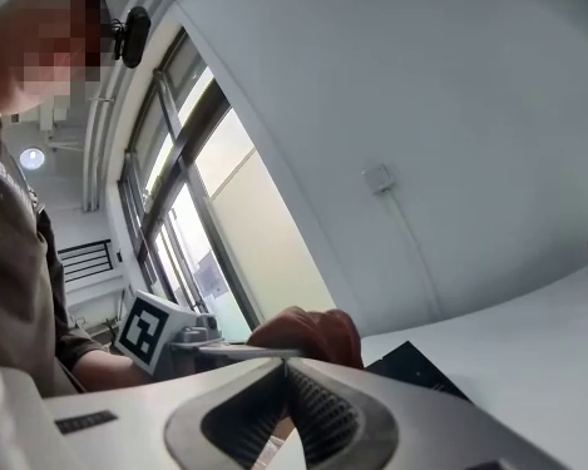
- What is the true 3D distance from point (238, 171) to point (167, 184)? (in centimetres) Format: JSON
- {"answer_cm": 101.3}
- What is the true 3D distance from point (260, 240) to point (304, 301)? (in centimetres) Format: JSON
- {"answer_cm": 53.5}
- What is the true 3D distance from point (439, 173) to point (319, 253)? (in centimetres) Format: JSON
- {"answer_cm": 50.0}
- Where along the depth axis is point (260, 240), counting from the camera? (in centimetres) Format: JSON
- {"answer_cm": 135.3}
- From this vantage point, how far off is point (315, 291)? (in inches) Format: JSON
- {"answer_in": 45.9}
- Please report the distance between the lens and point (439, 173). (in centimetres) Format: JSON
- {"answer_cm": 51.3}
